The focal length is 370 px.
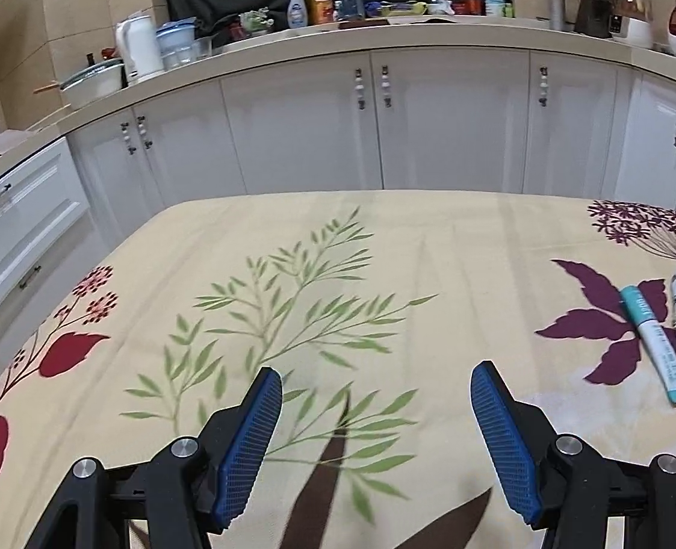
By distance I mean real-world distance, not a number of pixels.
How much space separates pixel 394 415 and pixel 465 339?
0.066m

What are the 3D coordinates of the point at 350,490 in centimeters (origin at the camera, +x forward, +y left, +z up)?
(14.8, -0.4, -9.8)

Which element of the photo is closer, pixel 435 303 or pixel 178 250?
pixel 435 303

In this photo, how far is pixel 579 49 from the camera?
719 millimetres

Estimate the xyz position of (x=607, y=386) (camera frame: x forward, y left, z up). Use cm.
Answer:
(15.8, -14.8, -6.3)

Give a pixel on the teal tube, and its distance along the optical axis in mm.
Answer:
[657, 343], 159 mm

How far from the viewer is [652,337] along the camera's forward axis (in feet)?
0.537

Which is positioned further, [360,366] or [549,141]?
[549,141]

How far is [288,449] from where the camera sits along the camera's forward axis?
17.0cm

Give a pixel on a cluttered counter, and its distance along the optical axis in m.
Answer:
(370, 34), 0.810 m

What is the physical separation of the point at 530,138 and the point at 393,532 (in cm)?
110.7

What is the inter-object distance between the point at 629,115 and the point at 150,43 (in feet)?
5.450

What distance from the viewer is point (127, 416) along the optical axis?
7.68 inches

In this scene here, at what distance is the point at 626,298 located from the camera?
7.52 inches

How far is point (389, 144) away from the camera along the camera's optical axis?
102.1 centimetres

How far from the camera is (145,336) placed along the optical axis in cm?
25.5

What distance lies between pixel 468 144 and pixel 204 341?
0.977m

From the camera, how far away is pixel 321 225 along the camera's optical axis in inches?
13.57

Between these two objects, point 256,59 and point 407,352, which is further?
point 256,59
